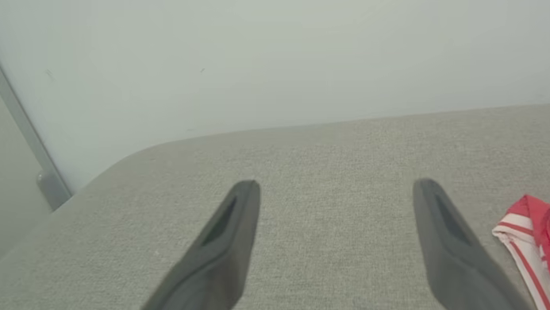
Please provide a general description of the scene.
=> Two grey gripper fingers extend over a broad, textured grey surface, with a plain, pale wall behind it. A piece of red and white striped fabric lies at the right edge of the view. The rest of the surface is largely bare.
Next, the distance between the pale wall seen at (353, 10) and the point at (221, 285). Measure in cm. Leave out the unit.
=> 60.7
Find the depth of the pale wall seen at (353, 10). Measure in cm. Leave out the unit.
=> 61.7
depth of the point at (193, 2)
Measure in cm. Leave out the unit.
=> 68.4
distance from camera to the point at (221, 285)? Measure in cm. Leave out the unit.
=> 8.5
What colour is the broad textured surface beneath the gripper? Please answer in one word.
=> Grey
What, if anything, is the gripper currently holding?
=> Nothing.
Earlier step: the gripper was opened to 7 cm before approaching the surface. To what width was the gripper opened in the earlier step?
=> 7 cm
